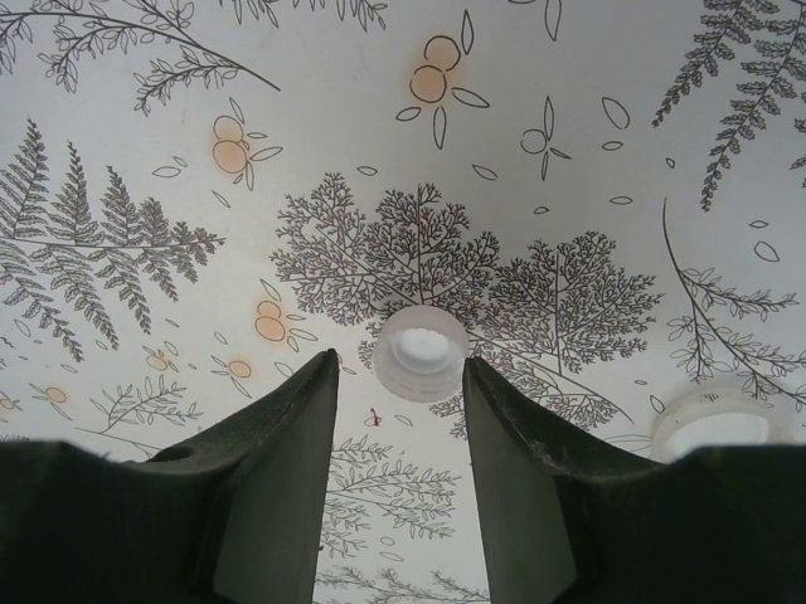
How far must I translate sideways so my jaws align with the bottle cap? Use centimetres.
Right: 0.6 cm.

